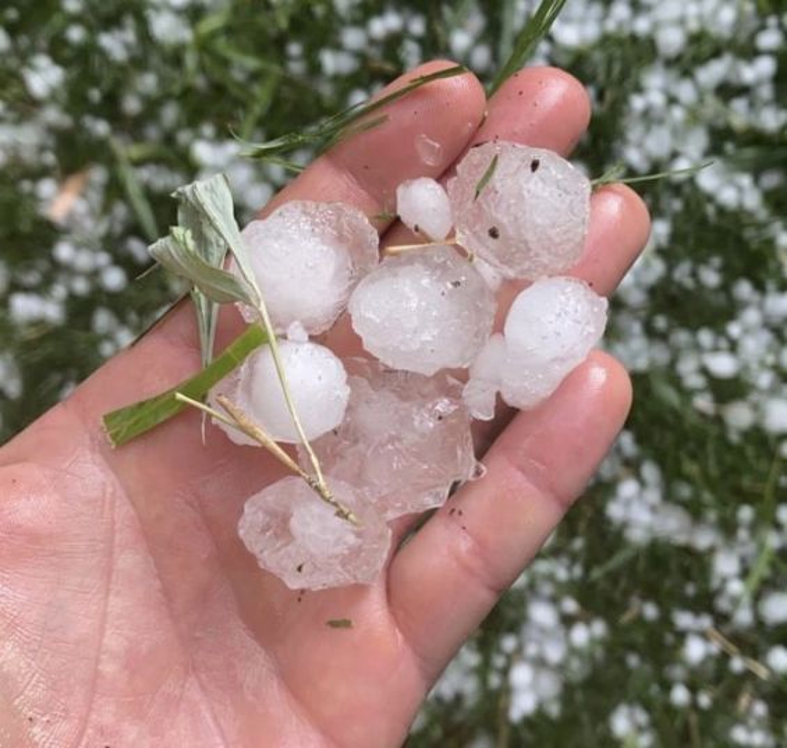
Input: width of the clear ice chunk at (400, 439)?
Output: 31 mm.
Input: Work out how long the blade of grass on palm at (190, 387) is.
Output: 34 mm.
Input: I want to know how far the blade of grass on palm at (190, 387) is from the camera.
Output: 310 mm.
